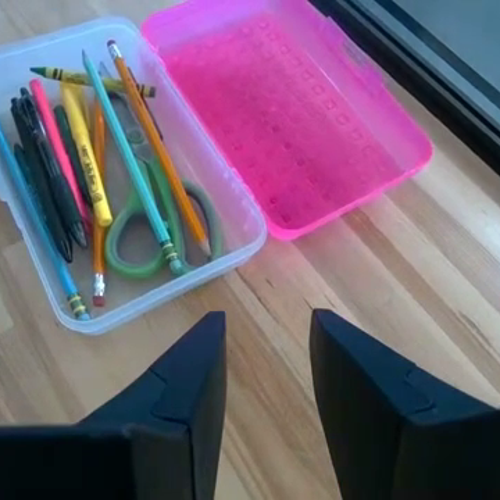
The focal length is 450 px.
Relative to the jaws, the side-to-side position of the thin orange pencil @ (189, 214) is 3 cm left.
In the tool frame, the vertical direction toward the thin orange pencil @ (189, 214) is down.
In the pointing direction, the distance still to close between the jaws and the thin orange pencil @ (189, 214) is 19 cm.
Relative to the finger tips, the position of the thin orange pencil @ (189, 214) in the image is higher.
